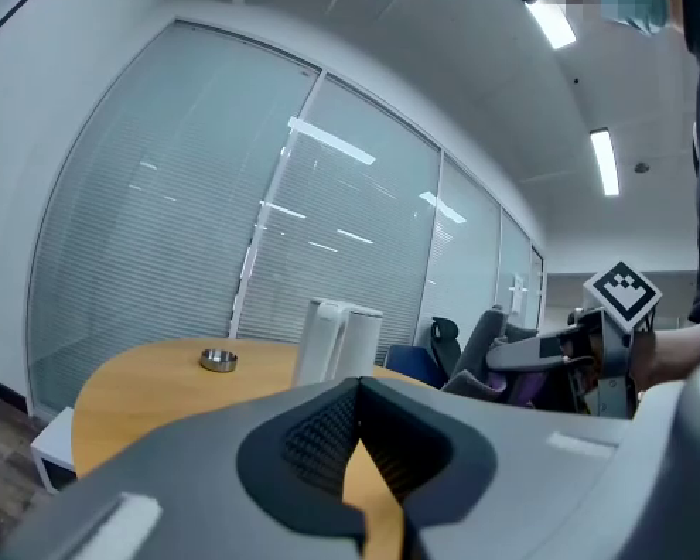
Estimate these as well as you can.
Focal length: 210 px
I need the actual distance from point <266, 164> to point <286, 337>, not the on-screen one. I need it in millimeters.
Approximately 856 mm.
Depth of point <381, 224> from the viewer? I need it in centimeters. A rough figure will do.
Approximately 126 cm.
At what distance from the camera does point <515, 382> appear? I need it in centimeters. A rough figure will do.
Approximately 17 cm.
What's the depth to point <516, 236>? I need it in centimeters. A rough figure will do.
Approximately 227 cm.
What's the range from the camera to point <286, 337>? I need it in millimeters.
Approximately 1011 mm.
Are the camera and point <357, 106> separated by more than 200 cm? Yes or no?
No.
